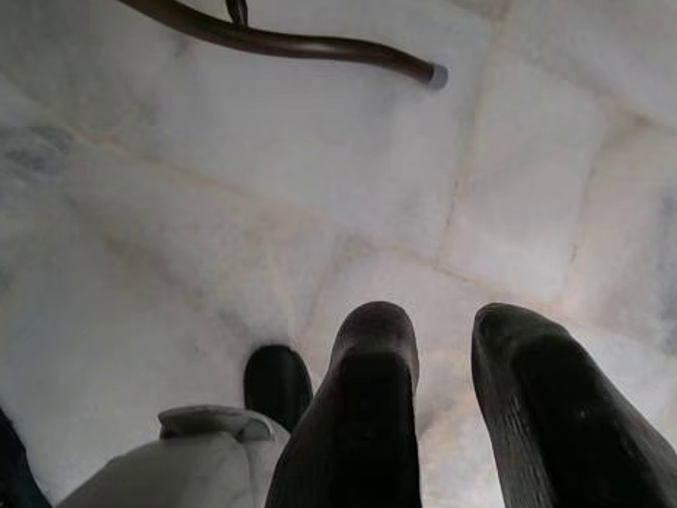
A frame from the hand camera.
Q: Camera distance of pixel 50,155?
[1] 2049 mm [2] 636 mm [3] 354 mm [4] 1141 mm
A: 2
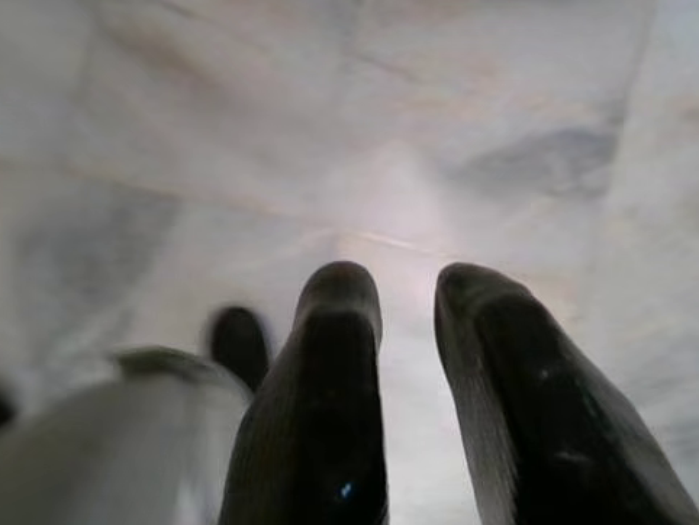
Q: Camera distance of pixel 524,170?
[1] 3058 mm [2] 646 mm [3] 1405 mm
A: 2
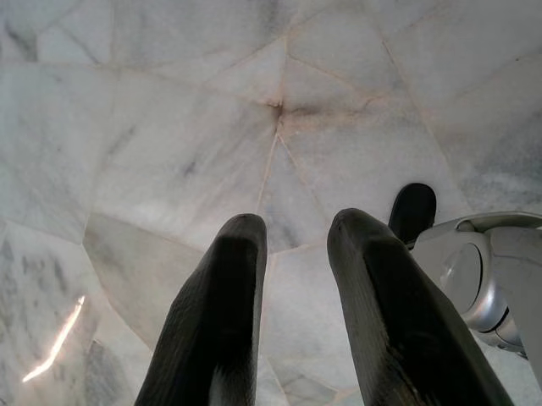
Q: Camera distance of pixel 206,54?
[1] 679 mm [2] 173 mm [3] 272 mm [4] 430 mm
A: 1
